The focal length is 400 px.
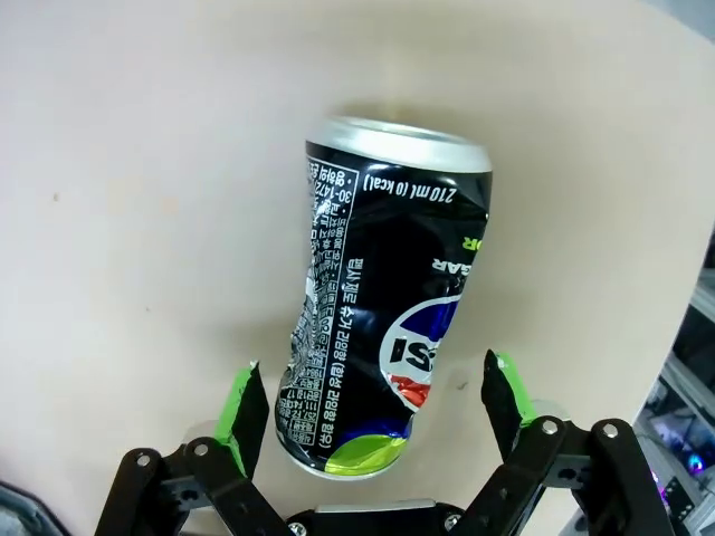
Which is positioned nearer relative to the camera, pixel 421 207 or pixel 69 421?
pixel 421 207

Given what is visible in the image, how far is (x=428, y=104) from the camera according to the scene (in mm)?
124

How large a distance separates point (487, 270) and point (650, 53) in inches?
4.58

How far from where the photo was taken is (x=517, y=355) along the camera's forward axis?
0.169 m

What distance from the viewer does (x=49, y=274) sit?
0.142 metres

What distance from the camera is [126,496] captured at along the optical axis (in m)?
0.076

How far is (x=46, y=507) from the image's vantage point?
227mm

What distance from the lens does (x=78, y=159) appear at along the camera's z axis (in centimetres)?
12.4

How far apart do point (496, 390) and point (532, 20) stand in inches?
5.01

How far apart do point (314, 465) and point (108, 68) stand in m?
0.156

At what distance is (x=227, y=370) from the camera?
16.5 centimetres

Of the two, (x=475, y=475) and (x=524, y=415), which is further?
(x=475, y=475)

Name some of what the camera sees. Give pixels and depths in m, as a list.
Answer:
- dented black-and-silver can (381,347): 0.111 m

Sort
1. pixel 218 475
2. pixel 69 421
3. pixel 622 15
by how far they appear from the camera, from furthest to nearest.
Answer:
pixel 69 421 → pixel 622 15 → pixel 218 475

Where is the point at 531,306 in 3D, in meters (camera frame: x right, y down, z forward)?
(0.072, 0.013, 0.159)

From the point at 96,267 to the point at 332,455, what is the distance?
0.386 feet

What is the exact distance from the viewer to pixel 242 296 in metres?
0.151

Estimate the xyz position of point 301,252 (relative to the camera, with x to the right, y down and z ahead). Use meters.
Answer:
(-0.020, -0.008, 0.145)
